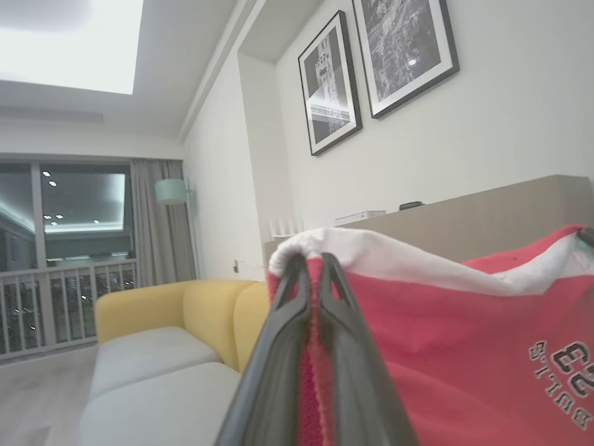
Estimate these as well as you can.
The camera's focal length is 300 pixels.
<question>How much distance separates the camera from the point at (x=197, y=364)?
A. 3.03 meters
B. 1.39 meters</question>
<answer>B.</answer>
<question>Report the depth value at the point at (x=215, y=216).
A. 2.55 meters
B. 4.67 meters</question>
<answer>A.</answer>
<question>How far off is the point at (x=510, y=201) from whoever took this picture?
A. 0.68 meters
B. 1.32 meters</question>
<answer>A.</answer>
<question>1 meter: is the point at (x=203, y=323) farther than that from the camera?
A. No
B. Yes</question>
<answer>B.</answer>
<question>What's the z-distance of the point at (x=38, y=127) from the camera?
A. 4.89 meters
B. 2.79 meters</question>
<answer>B.</answer>
<question>camera to the point at (x=7, y=363) distance pls
A. 2.73 meters
B. 1.35 meters</question>
<answer>A.</answer>
<question>Is the point at (x=119, y=158) more than 7 meters from where the picture was taken?
A. No
B. Yes</question>
<answer>A.</answer>
